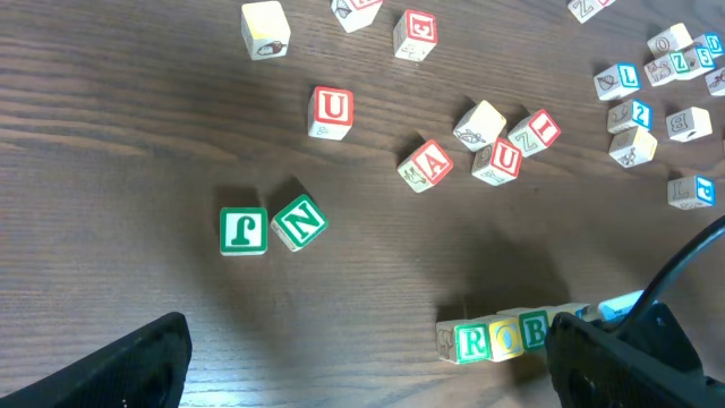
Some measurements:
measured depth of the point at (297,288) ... 281 mm.
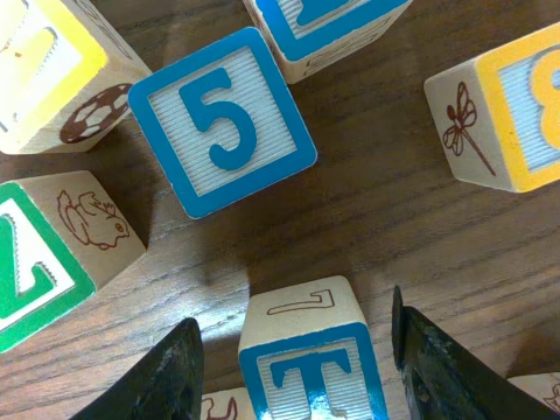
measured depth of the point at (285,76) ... 90 mm.
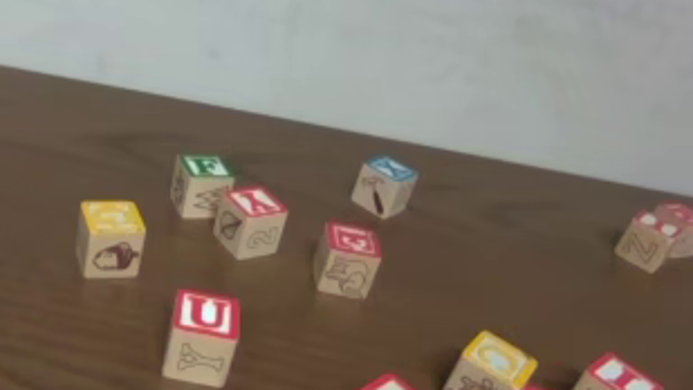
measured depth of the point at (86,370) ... 313 mm.
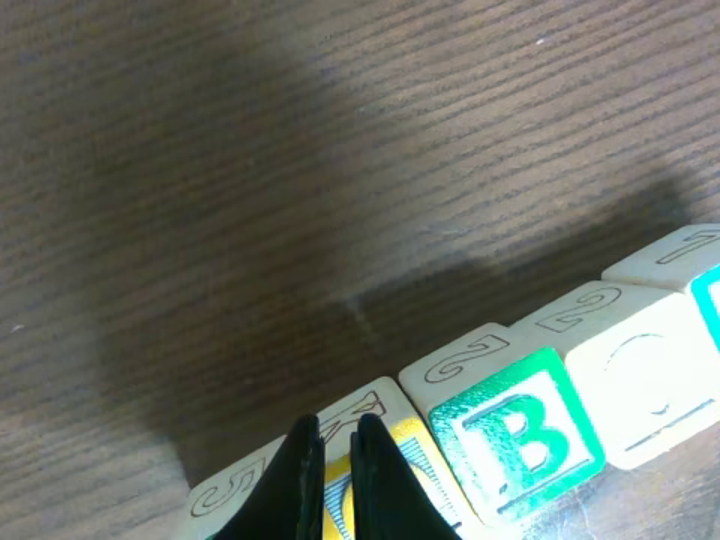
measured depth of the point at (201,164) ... 117 mm.
